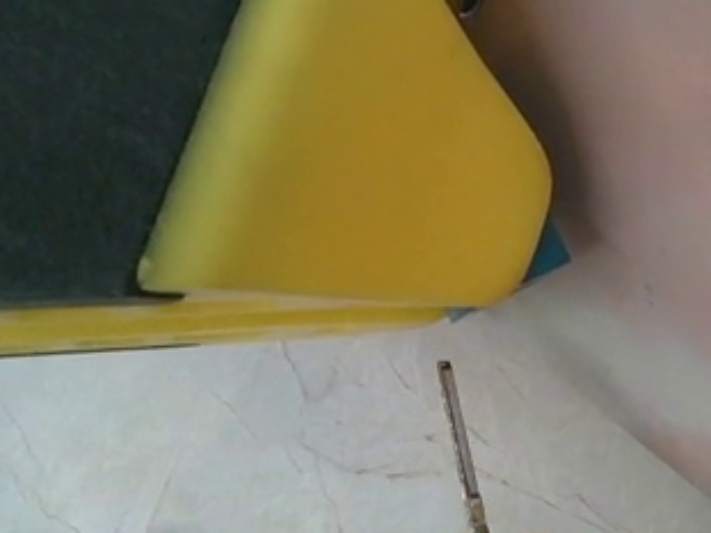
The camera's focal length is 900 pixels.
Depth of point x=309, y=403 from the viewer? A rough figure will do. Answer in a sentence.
The scene depth at point x=309, y=403 is 23 cm.
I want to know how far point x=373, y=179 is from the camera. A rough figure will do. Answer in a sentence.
From the look of it, point x=373, y=179 is 7 cm from the camera.
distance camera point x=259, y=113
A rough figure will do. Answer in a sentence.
Looking through the camera, point x=259, y=113 is about 6 cm away.
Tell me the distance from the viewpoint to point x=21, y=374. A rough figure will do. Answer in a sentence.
Point x=21, y=374 is at a depth of 29 cm.
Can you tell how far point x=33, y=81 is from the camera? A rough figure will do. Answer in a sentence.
The image puts point x=33, y=81 at a depth of 6 cm.
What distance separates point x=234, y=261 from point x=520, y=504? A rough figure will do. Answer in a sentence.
Point x=520, y=504 lies at a distance from point x=234, y=261 of about 14 cm.
